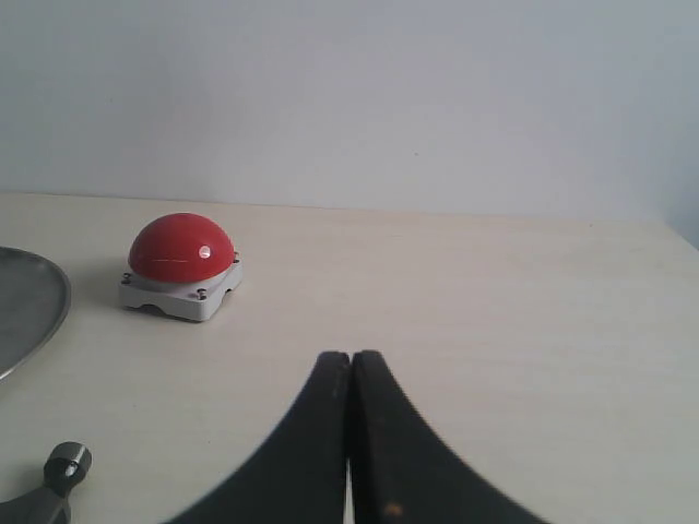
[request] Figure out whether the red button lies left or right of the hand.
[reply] Left
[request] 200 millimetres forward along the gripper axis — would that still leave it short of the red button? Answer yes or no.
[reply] Yes
